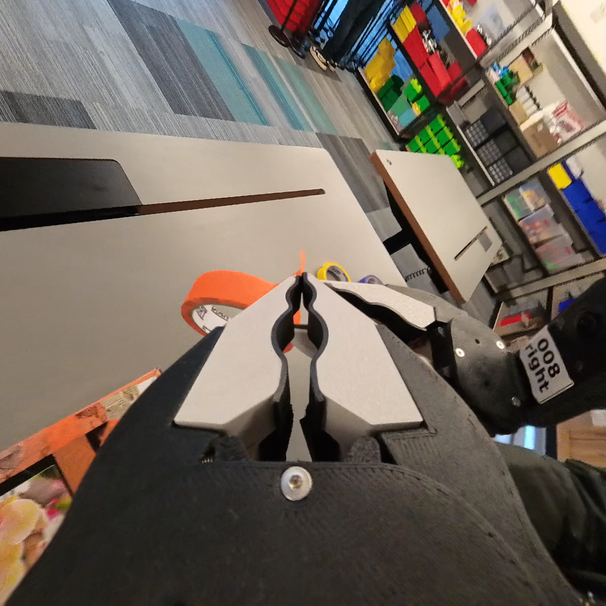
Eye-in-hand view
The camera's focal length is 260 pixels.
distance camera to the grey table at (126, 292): 40.4 cm
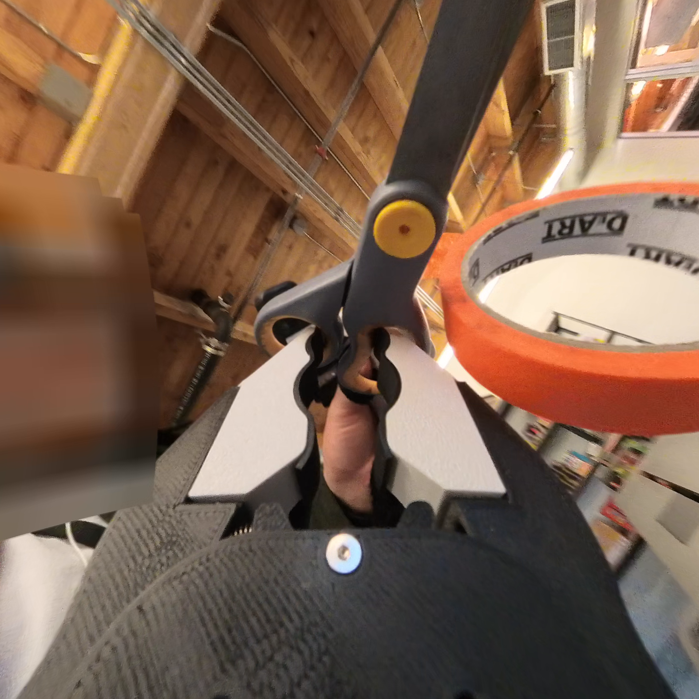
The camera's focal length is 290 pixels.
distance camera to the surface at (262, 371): 10.0 cm
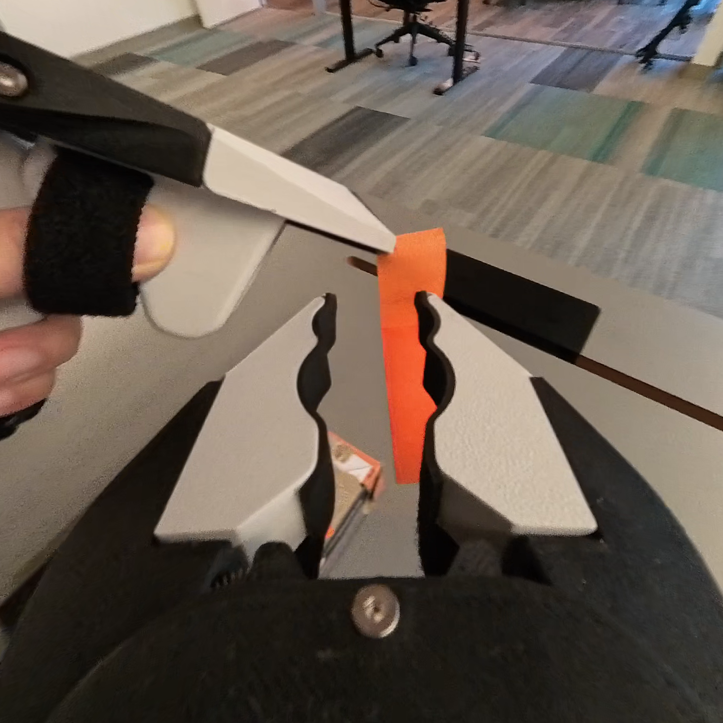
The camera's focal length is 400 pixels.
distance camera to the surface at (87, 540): 6.7 cm
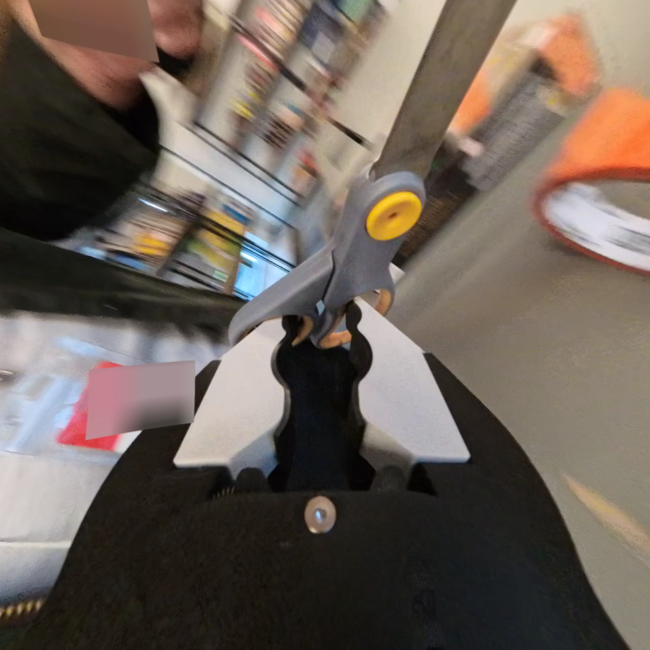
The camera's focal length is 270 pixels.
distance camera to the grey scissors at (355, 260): 9.8 cm
